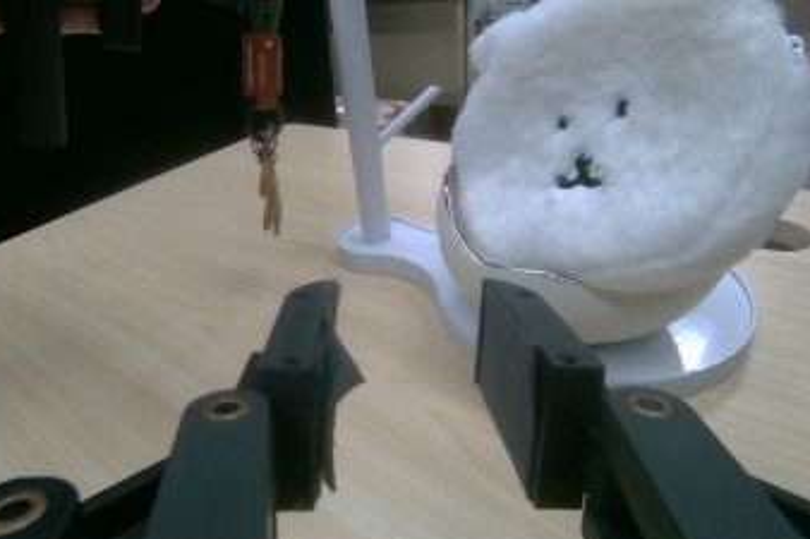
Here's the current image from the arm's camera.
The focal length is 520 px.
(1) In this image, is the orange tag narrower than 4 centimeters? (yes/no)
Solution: Yes
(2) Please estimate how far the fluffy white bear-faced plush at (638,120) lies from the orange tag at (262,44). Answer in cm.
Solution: 19.5
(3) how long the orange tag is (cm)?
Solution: 3.9
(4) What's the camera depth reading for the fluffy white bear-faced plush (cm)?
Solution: 19.4
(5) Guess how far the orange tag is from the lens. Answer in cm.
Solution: 28.4
